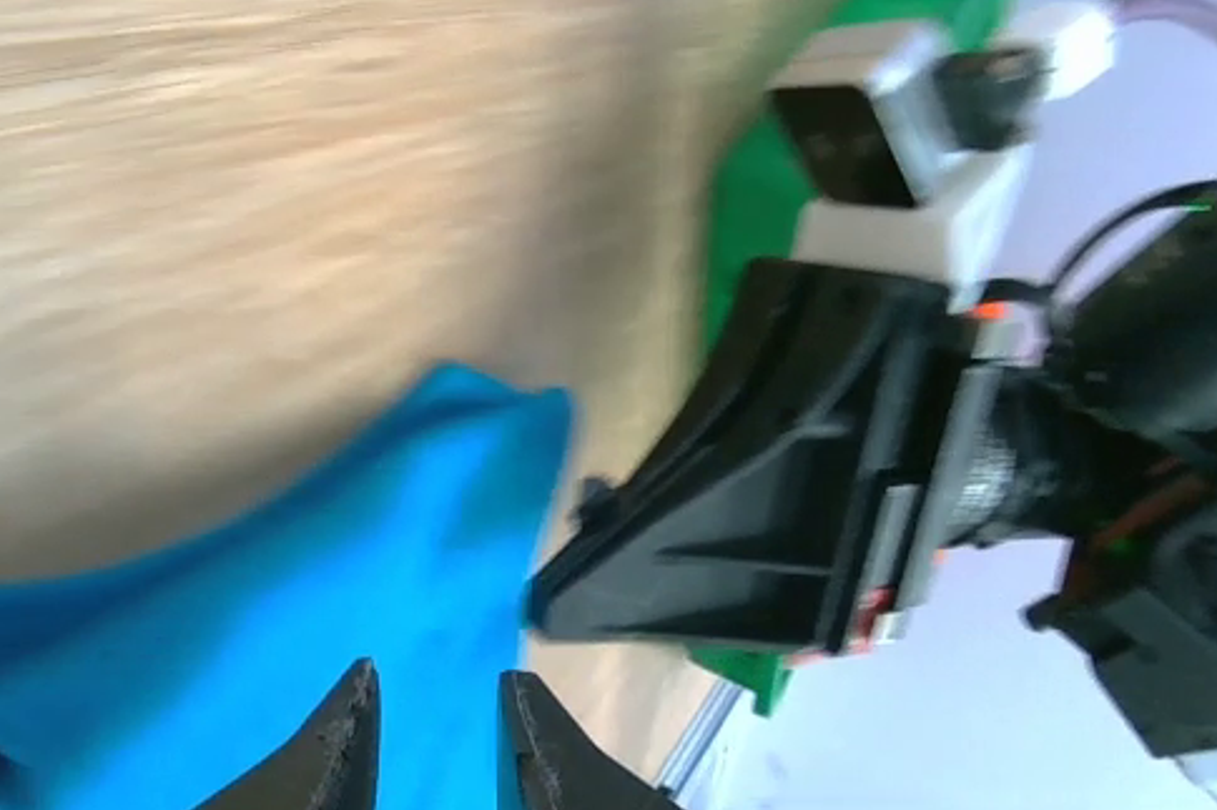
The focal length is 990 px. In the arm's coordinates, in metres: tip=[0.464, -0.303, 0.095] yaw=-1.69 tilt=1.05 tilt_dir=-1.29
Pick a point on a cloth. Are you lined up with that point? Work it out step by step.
Cloth: at (79, 705)
Spot straight below the gripper: (106, 548)
Error right in the image ~ -0.027 m
Error up in the image ~ -0.010 m
Image right, in the arm's axes = (cos(yaw), sin(yaw)) = (cos(-1.69), sin(-1.69)) = (-0.119, -0.993)
Image up, in the arm's axes = (-sin(yaw), cos(yaw)) = (0.993, -0.119)
Move = error right * image right + error up * image up = -0.027 * (-0.119, -0.993) + (-0.010) * (0.993, -0.119) = (-0.007, 0.028) m
Goal = tip + move = (0.464, -0.303) + (-0.007, 0.028) = (0.457, -0.275) m
Distance to move = sqrt((-0.007)**2 + 0.028**2) = 0.029 m
Lined up (within 0.02 m)? 0.029 >= 0.02, so no
